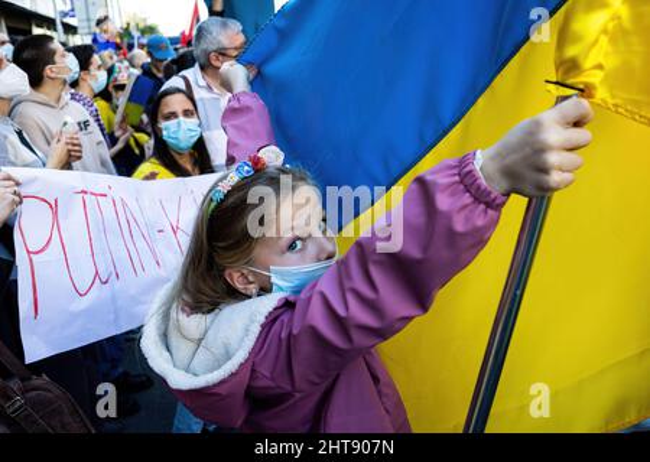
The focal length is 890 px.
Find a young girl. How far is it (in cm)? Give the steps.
Pixel: (324, 303)
Edges: (168, 381), (588, 117)
Apparent size = sqrt((588 - 168)^2 + (381 - 117)^2) = 496 px
Physical size: about 69.2 cm
Depth = focal length * physical size / apparent size = 890 * 69.2 / 496 = 124.2 cm
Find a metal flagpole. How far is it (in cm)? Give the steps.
Pixel: (507, 308)
Edges: (473, 432), (568, 85)
Apparent size = sqrt((568 - 473)^2 + (432 - 85)^2) = 360 px
Physical size: about 46.7 cm
Depth = focal length * physical size / apparent size = 890 * 46.7 / 360 = 115.5 cm
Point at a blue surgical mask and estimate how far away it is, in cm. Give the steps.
Pixel: (295, 276)
Edges: (249, 269), (335, 260)
Apparent size = sqrt((335 - 249)^2 + (269 - 260)^2) = 86 px
Physical size: about 13.2 cm
Depth = focal length * physical size / apparent size = 890 * 13.2 / 86 = 136.6 cm
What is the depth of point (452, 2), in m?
1.439
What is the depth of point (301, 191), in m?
1.401
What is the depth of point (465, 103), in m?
1.455
